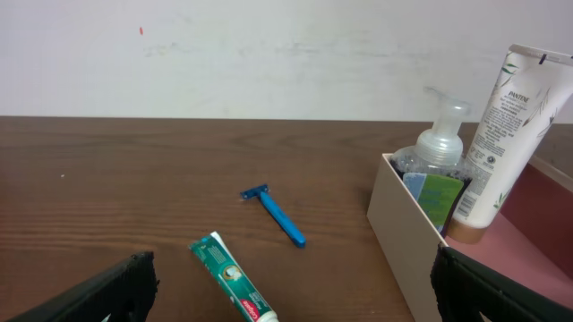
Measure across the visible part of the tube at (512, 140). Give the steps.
True size ≈ 20.8 cm
Edge pixels: (472, 242), (548, 51)
Apparent size = sqrt((548 - 472)^2 + (242 - 51)^2) = 206 px
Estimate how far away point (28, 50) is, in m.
0.52
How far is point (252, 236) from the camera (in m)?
0.33
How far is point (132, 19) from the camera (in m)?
0.50
